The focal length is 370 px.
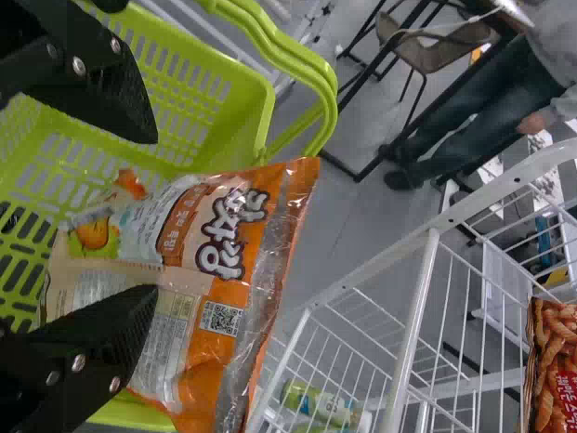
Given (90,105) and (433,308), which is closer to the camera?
(90,105)

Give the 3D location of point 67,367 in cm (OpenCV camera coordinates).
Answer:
(-6.3, 4.3, 10.5)

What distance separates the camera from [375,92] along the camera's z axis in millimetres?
2479

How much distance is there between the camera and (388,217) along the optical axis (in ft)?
6.265

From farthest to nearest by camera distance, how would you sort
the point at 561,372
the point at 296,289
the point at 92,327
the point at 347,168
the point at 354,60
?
the point at 354,60
the point at 347,168
the point at 296,289
the point at 561,372
the point at 92,327

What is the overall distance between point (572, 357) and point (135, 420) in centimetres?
35.7

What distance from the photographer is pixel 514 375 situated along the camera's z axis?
488 mm

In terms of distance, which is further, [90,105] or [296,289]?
[296,289]

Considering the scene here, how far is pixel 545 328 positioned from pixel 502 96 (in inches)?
56.60

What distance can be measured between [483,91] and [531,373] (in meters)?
1.493

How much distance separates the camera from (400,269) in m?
1.760

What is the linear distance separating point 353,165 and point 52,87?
1916 mm

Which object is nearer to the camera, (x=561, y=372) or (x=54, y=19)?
(x=54, y=19)

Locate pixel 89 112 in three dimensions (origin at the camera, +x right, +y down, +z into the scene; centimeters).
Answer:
(-7.3, -3.8, 13.4)

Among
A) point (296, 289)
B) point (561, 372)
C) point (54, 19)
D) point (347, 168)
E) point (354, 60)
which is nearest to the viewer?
point (54, 19)

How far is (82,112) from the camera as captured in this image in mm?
134

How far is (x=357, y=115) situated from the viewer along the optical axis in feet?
7.340

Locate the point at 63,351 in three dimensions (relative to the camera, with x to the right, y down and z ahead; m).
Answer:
(-0.065, 0.039, 0.106)

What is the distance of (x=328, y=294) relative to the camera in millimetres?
558

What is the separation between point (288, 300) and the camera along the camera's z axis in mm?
1413

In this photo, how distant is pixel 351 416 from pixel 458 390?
22.8cm

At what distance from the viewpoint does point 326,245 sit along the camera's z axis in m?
1.623

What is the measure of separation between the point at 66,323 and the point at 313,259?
144.8 cm
